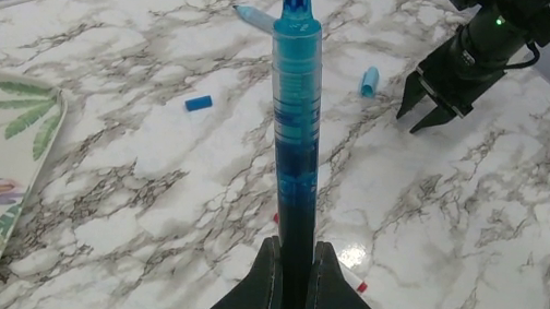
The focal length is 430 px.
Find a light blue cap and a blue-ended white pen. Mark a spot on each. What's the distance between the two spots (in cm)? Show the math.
Light blue cap: at (368, 88), depth ≈ 57.8 cm
Blue-ended white pen: at (249, 13), depth ≈ 60.3 cm
Offset in the image plane ≈ 20.1 cm
Depth offset = 60.3 − 57.8 = 2.5 cm
Total distance = √(offset in the image plane² + depth offset²) = √(20.1² + 2.5²) = 20.3 cm
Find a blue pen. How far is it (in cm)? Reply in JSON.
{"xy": [298, 30], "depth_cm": 7.8}
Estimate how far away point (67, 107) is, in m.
0.460
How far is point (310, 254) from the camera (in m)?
0.117
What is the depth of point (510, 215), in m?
0.534
